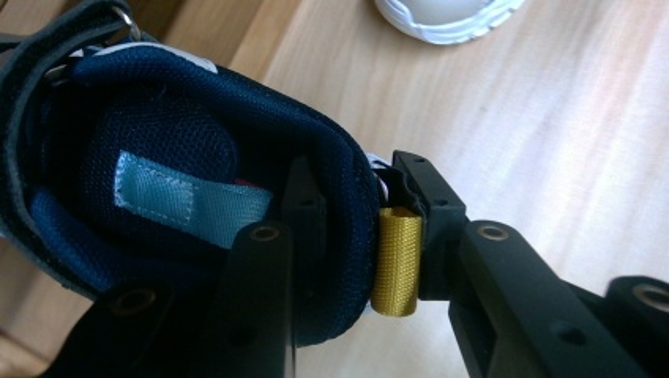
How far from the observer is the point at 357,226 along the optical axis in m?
0.089

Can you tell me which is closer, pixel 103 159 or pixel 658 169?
pixel 103 159

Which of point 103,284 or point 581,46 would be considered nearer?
point 103,284

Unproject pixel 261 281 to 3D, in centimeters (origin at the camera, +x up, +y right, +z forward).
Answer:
(-1.7, -1.3, 6.3)

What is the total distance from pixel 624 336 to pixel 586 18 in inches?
9.33

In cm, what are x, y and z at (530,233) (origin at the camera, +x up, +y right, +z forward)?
(-2.6, 11.6, 20.2)

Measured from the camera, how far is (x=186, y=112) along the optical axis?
111 millimetres

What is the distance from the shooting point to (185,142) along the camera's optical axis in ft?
0.357

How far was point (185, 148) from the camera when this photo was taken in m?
0.109

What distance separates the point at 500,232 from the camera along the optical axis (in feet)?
0.252

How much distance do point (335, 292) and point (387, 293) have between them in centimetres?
1.4

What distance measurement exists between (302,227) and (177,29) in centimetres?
22.3

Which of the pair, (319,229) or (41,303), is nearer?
(319,229)

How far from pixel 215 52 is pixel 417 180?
0.646 ft

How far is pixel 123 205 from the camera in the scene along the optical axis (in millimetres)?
110

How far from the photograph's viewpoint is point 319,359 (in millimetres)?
202

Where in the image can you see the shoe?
(196, 196)

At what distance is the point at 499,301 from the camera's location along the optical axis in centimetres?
6.0
